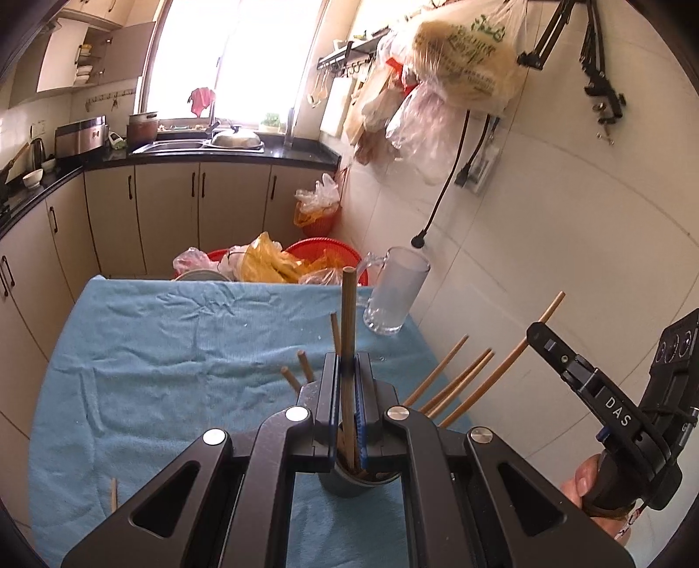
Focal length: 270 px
Question: Which of the two, the blue cloth @ <175, 350> or the dark holder cup @ <350, 483>, is further from the camera?
(A) the dark holder cup
(B) the blue cloth
Answer: (B) the blue cloth

Question: Is the wooden chopstick @ <348, 323> less than 5.1 cm out from the lens?
(A) No
(B) Yes
Answer: (A) No

Question: Depth-wise, the point at <394, 171> or the point at <310, 423>: which comes first?
(A) the point at <310, 423>
(B) the point at <394, 171>
Answer: (A) the point at <310, 423>

Question: The point at <561, 159> — depth?
(A) 31.4 cm
(B) 16.9 cm
Answer: (A) 31.4 cm

Question: From the camera, how far is the point at <349, 493>?
(A) 24.0 cm
(B) 11.1 cm
(C) 52.1 cm
(D) 113.1 cm
Answer: (A) 24.0 cm

